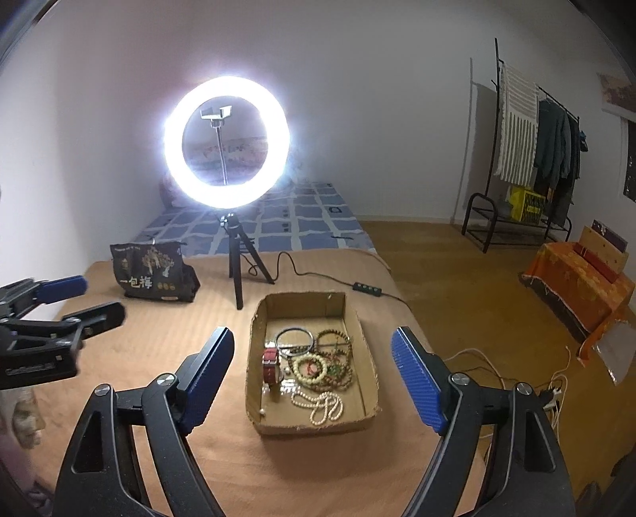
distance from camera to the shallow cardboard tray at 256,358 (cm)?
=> 36.3 centimeters
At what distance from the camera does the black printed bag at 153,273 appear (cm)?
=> 49.4 centimeters
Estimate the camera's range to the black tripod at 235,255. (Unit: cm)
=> 50.8 centimeters
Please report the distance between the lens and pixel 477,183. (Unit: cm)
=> 175.0 centimeters
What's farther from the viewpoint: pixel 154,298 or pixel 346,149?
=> Pixel 346,149
